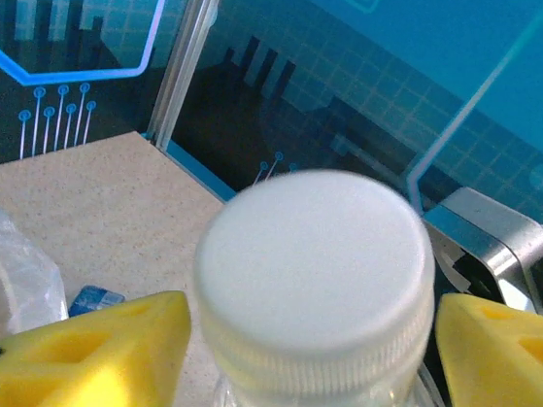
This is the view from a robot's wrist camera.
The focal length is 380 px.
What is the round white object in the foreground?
A bottle cap.
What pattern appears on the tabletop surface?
The tabletop has a fine, speckled pattern.
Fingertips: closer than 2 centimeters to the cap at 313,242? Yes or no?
No.
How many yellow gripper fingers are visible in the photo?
Two yellow gripper fingers are visible.
